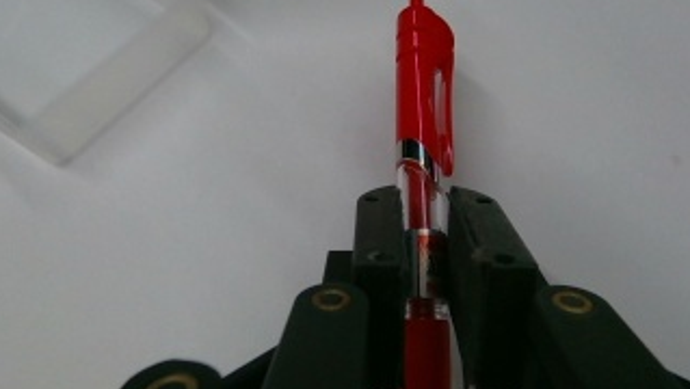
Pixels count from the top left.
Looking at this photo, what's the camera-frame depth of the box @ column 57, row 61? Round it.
Approximately 17 cm.
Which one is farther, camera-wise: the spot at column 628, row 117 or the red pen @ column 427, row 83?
the spot at column 628, row 117
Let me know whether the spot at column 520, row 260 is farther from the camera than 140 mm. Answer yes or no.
No
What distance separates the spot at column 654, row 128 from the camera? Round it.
I'd estimate 14 cm.
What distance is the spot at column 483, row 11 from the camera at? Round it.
Roughly 16 cm from the viewpoint.
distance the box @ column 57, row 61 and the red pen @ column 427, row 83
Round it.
The distance is about 14 cm.
